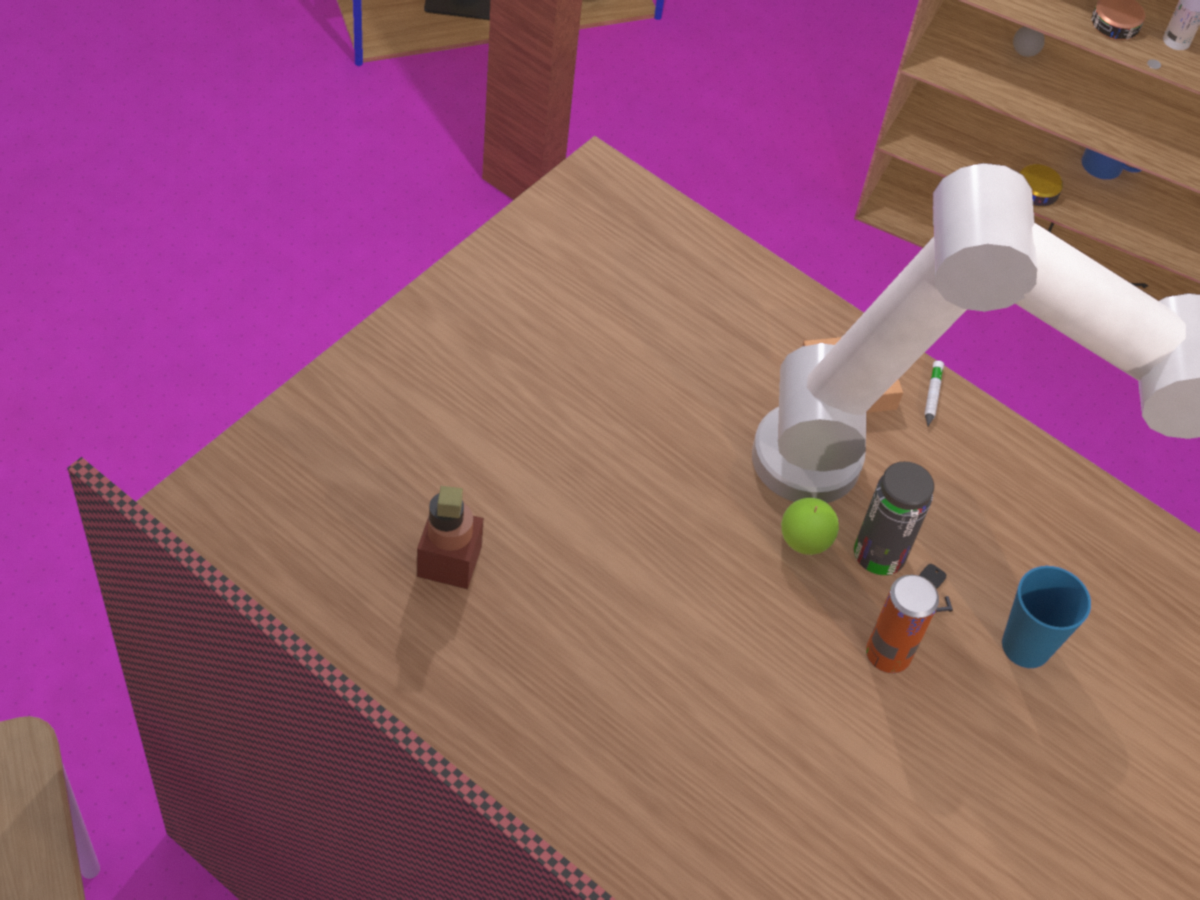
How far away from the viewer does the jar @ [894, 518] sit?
Approximately 6.5ft.
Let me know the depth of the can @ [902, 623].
Approximately 6.3ft.
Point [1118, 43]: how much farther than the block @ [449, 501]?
Approximately 3.7ft.
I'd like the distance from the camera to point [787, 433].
Approximately 6.7ft.
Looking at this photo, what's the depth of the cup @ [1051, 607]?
Approximately 6.6ft.
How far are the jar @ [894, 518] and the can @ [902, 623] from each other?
Approximately 0.4ft.
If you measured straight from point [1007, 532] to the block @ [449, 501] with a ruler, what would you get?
Approximately 2.2ft.
